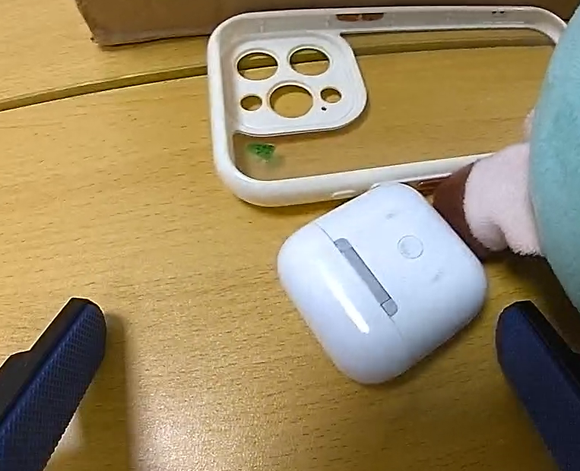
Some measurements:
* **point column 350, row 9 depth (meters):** 0.157
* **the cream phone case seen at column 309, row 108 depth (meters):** 0.153
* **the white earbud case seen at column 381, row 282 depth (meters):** 0.107
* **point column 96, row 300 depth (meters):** 0.126
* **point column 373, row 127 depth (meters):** 0.151
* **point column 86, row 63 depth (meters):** 0.171
